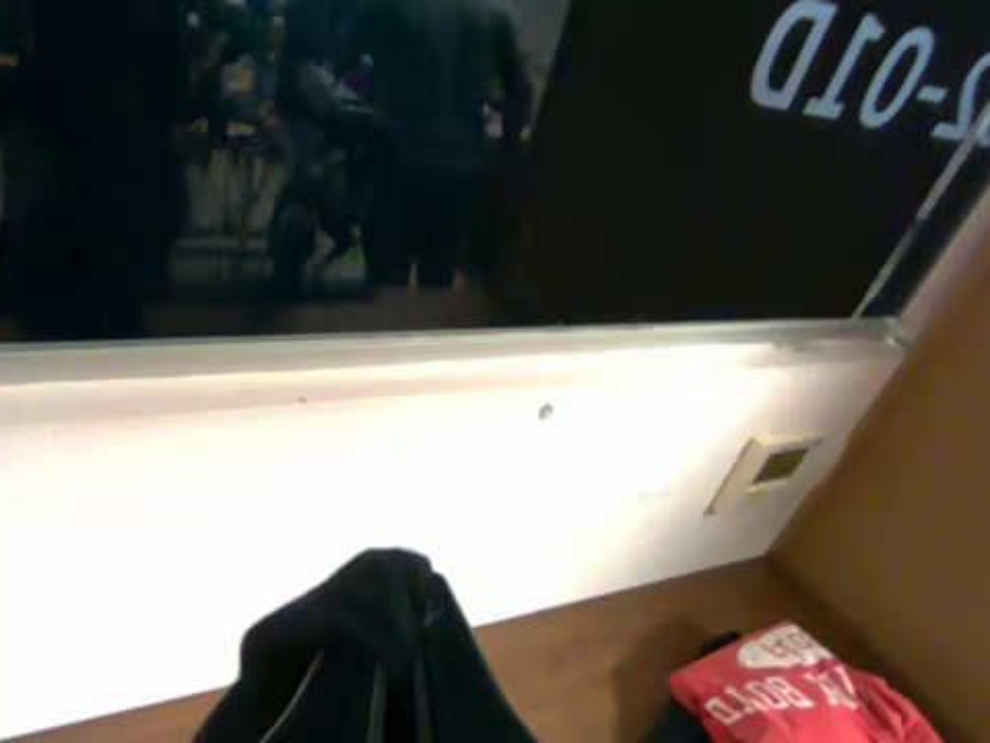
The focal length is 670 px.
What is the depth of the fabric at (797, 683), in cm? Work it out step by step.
True size ≈ 21.3 cm
Endpoints: (671, 683), (883, 683)
Apparent size = 883 - 671 = 212 px
Depth = focal length · true size / apparent size = 670 · 21.3 / 212 = 67.3 cm
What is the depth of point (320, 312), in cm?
55.4
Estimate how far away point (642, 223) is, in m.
0.628
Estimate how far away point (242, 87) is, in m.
0.443
